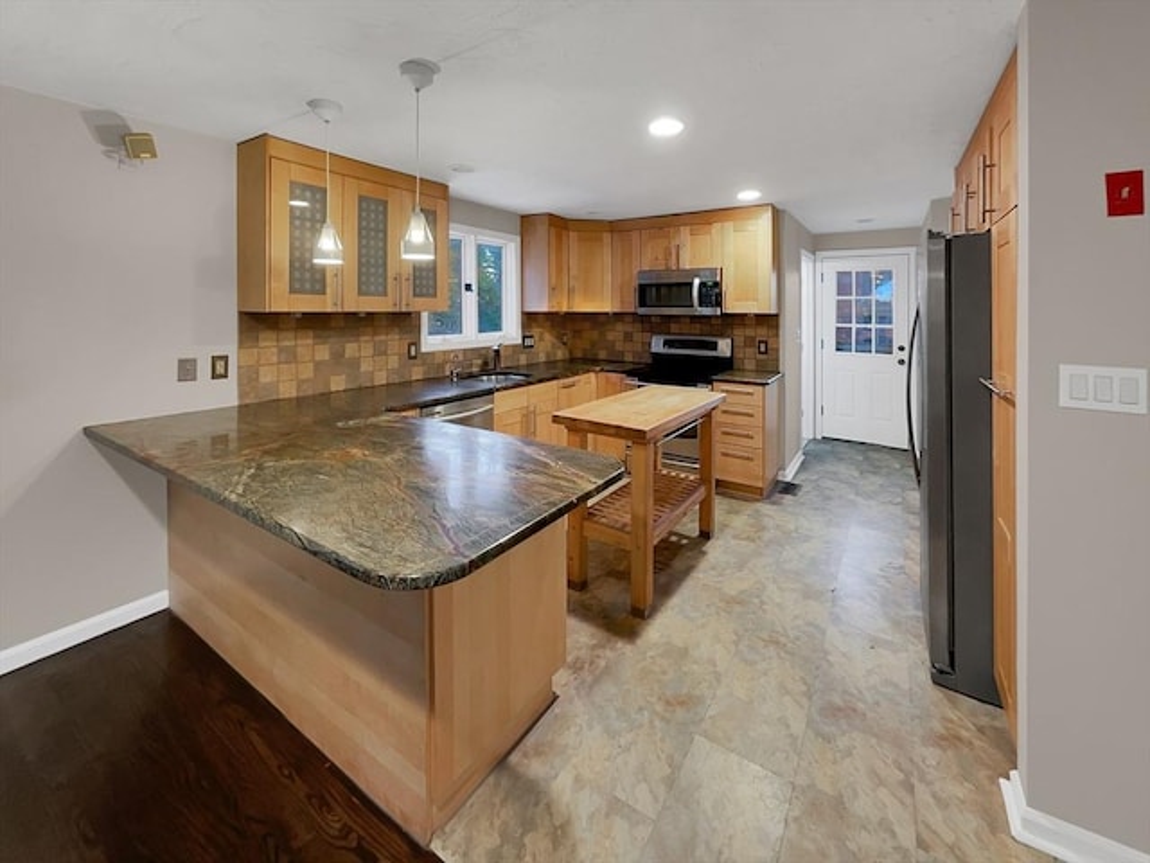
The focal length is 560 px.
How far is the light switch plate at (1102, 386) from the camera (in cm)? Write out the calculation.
Edge pixels: (1058, 386), (1147, 392)
True span ≈ 21.1 cm
Span in the image = sqrt((1147 - 1058)^2 + (392 - 386)^2) = 89 px
Depth = focal length * true span / span in the image = 560 * 21.1 / 89 = 132.8 cm
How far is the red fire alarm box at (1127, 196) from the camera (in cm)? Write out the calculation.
Edge pixels: (1124, 170), (1124, 217)
True span ≈ 10.6 cm
Span in the image = 217 - 170 = 47 px
Depth = focal length * true span / span in the image = 560 * 10.6 / 47 = 126.3 cm
